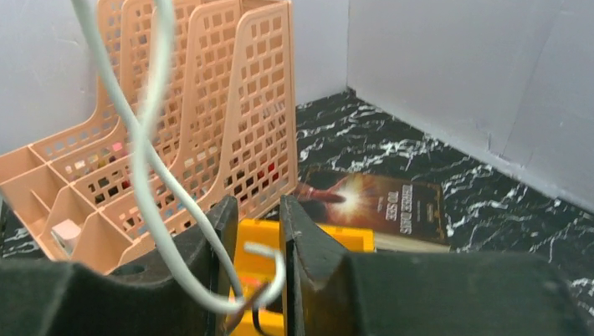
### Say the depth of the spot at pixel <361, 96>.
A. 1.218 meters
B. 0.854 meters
B.

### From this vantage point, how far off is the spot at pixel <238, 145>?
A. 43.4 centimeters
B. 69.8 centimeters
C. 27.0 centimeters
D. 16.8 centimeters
A.

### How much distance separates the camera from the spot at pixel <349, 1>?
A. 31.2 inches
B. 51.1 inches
A.

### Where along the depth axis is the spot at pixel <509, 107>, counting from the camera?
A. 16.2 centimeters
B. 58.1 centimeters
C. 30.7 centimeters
B.

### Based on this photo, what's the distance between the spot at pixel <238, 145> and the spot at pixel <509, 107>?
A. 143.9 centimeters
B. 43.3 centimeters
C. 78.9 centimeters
B.

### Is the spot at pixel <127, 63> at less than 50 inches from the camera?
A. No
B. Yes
B.

